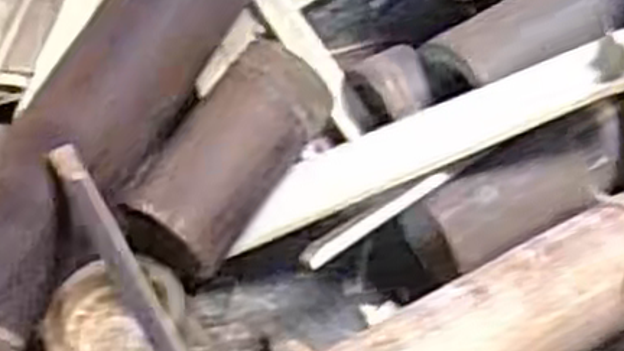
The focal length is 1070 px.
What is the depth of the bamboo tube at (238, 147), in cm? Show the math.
Edges: (300, 60), (151, 257)
Actual size ~ 15.0 cm
Apparent size = sqrt((300 - 151)**2 + (257 - 60)**2) = 247 px
Distance = focal length * actual size / apparent size = 1070 * 15.0 / 247 = 65.0 cm
